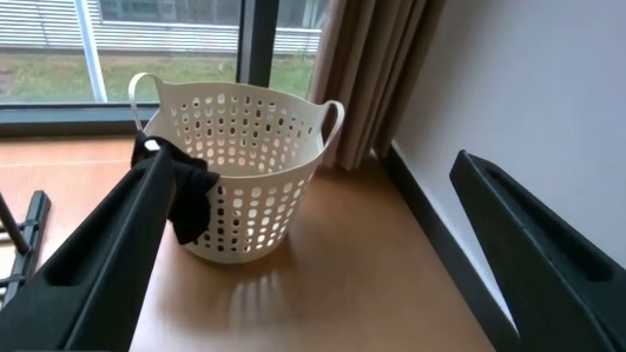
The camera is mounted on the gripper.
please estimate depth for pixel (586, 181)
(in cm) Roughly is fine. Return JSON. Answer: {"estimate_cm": 70}
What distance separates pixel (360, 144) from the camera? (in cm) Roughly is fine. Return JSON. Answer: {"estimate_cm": 120}
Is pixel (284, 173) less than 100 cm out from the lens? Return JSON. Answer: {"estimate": true}
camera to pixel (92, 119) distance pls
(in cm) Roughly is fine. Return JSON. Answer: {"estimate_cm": 114}
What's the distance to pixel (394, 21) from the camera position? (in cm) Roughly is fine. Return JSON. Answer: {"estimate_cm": 95}
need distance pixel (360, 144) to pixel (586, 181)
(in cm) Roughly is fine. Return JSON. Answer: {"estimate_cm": 62}
